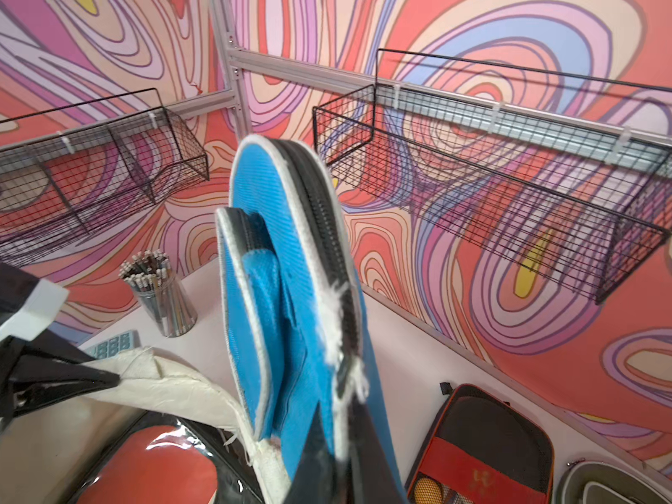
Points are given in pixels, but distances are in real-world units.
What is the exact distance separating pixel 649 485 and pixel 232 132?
1.086m

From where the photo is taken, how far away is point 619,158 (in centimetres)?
30.9

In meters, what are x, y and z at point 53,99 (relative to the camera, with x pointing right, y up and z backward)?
(-0.499, 0.252, -0.500)

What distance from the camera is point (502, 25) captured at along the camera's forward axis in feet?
1.171

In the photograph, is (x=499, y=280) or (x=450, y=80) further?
(x=499, y=280)

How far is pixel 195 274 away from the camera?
0.791 m

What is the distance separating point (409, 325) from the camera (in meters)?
0.677

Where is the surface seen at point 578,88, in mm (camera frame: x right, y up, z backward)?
(292, 183, -337)

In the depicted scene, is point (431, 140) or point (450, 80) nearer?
point (450, 80)

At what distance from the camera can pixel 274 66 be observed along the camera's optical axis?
601 mm

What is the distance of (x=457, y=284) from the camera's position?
0.597 m

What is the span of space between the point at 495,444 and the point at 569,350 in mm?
206

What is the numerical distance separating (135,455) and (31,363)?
21.9cm

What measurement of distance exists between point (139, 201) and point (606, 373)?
0.998 m

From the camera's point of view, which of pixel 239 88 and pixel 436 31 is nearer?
pixel 436 31

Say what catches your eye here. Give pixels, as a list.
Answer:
- blue paddle case (271, 261)

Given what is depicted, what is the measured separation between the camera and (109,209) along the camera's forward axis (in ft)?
2.076

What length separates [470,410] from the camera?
0.512 m
